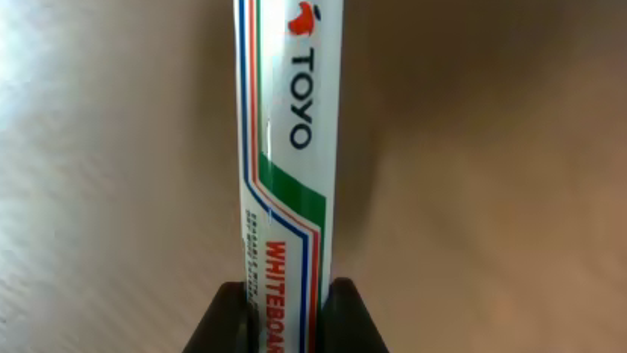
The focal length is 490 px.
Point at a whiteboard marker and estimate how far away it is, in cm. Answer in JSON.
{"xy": [283, 121], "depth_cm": 6.8}
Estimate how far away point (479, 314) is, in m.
0.149
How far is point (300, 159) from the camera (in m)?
0.070
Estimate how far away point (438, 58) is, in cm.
11.2
